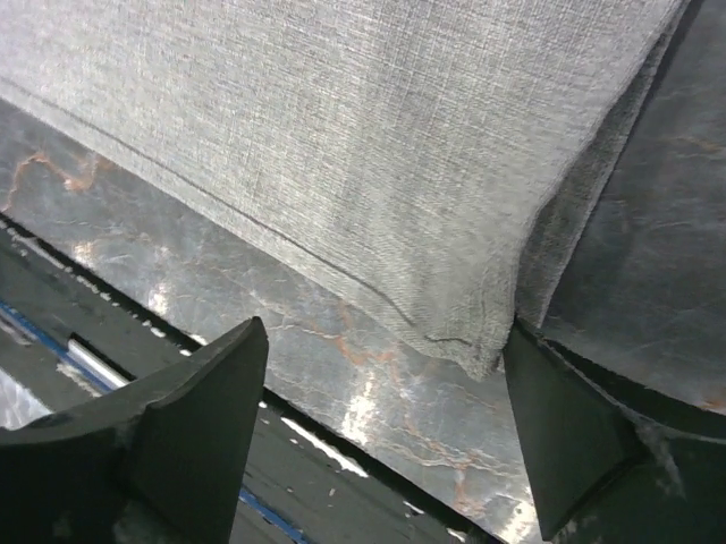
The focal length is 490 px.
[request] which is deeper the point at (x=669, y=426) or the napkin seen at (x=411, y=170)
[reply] napkin seen at (x=411, y=170)
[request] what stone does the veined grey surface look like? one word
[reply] Marble
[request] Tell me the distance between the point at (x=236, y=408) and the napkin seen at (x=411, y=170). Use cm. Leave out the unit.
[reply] 8.7
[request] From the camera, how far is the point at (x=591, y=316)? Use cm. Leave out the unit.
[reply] 14.0
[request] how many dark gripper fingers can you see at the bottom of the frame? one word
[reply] Two
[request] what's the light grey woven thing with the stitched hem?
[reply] a piece of cloth
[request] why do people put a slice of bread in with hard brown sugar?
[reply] The sugar takes up moisture from the bread and softens.
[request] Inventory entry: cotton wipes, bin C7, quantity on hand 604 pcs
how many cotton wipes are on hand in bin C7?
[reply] There are 604 pcs of cotton wipes on hand in bin C7.
